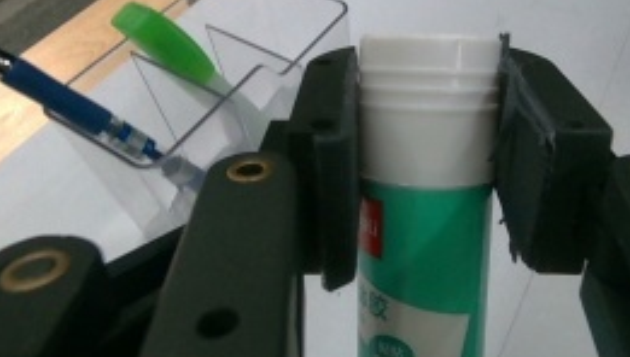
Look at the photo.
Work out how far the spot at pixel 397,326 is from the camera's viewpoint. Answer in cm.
10.6 cm

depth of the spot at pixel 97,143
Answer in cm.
20.8 cm

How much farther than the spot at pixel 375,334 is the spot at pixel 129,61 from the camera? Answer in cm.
12.2 cm

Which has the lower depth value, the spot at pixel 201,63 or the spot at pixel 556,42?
The spot at pixel 201,63

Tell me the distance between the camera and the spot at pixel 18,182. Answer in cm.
32.6 cm

